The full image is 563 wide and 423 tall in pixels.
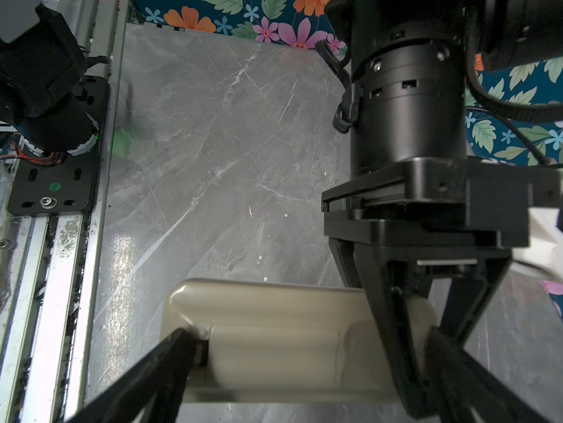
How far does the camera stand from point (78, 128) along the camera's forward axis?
30.2 centimetres

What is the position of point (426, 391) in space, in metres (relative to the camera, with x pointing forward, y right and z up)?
(0.100, 0.064, -0.074)

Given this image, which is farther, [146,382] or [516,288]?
[516,288]

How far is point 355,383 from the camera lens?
106 millimetres

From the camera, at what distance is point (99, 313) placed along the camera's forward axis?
10.77 inches

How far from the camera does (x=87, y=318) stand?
0.269 metres

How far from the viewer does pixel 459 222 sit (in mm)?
74

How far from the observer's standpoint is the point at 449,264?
95 mm

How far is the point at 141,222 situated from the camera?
316mm

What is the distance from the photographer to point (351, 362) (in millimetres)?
106

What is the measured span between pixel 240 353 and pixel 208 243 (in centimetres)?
23.2

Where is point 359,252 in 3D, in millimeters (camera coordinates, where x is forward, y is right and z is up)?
(98, 34, -16)

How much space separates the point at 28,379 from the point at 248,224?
0.240m

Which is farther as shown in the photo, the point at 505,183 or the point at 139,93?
the point at 139,93

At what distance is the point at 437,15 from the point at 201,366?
0.168m

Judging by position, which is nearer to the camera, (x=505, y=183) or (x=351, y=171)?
(x=505, y=183)

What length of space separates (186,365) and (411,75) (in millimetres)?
143

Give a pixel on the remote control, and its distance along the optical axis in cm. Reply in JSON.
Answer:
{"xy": [263, 311], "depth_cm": 10.6}
